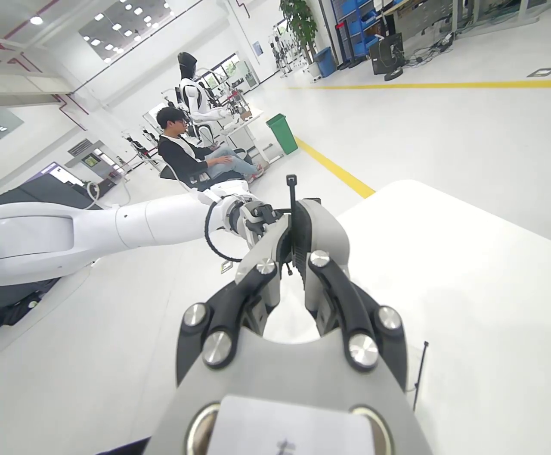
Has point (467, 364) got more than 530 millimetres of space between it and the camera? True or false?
False.
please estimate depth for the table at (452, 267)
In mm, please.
Around 323 millimetres.
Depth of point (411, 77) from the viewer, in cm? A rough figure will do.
Around 254 centimetres.
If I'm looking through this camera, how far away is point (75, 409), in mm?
Around 1353 millimetres.
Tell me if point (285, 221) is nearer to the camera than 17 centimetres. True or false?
True.
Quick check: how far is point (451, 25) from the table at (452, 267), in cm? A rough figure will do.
Around 429 centimetres.
